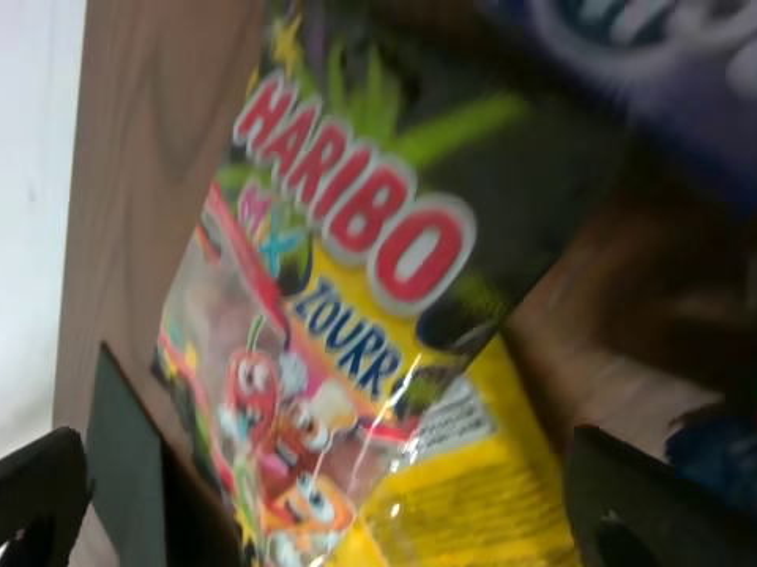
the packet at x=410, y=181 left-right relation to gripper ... right
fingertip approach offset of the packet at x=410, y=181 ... 3.3 cm
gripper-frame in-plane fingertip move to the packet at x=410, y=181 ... right 1.9 cm / up 4.6 cm
